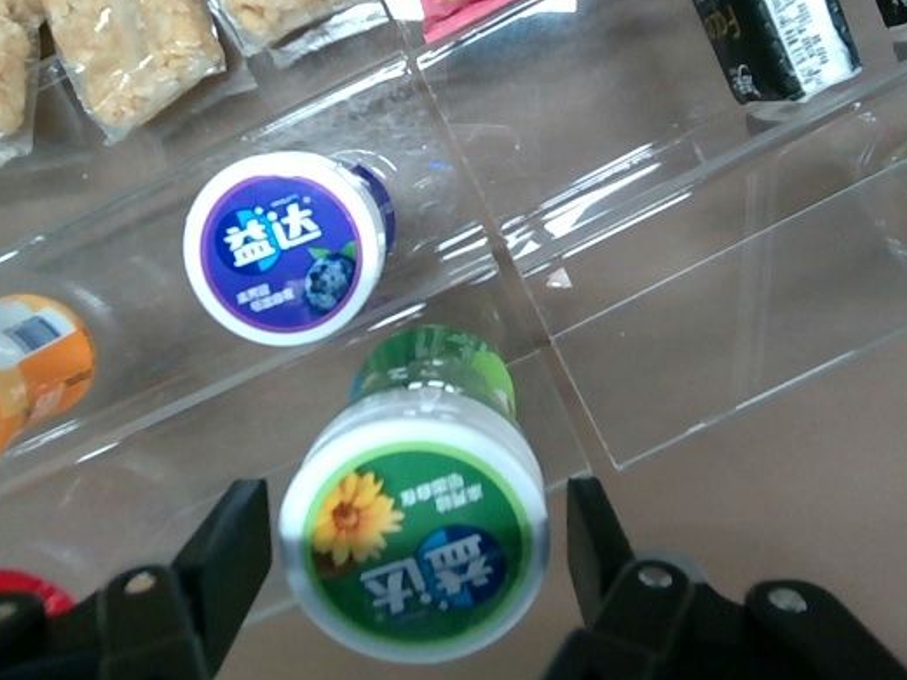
The blue-lidded jar has a width of 5.4 centimetres.
The real-world distance between the blue-lidded jar located at (288, 246) and the green gum located at (414, 523) is approximately 8.7 centimetres.
From the lens, the blue-lidded jar is about 18.6 centimetres away.
